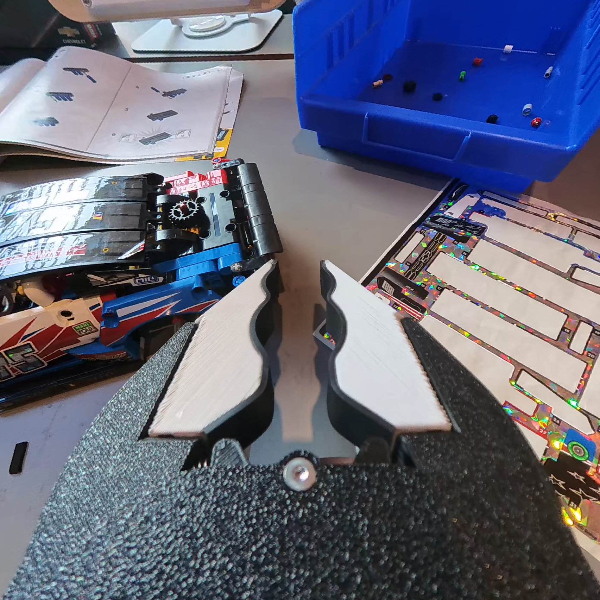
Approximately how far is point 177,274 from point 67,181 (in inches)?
3.86

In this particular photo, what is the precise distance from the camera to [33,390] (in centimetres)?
17.2

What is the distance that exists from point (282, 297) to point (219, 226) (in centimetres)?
6.3

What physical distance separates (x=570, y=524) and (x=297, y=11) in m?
0.337

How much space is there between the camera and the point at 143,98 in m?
0.355

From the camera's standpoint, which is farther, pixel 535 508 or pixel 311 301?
pixel 311 301

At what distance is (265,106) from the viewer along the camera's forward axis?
33.3 cm

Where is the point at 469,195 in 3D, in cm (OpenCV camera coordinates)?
(14.0, -8.8, 23.2)

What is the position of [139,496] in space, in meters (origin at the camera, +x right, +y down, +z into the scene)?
(-0.029, 0.036, 0.053)

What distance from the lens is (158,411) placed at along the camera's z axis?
6.7 cm

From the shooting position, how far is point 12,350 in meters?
0.156

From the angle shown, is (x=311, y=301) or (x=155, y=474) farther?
(x=311, y=301)

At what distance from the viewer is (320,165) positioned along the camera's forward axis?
26.8 centimetres

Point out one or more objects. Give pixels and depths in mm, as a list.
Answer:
- sticker sheet (513, 321): 176 mm
- grey table (312, 211): 239 mm
- blue plastic bin (385, 131): 221 mm
- lego car (111, 266): 148 mm

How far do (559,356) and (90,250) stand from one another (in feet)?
0.869

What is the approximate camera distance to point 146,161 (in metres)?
0.296

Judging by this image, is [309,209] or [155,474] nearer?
[155,474]

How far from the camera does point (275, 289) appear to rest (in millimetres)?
126
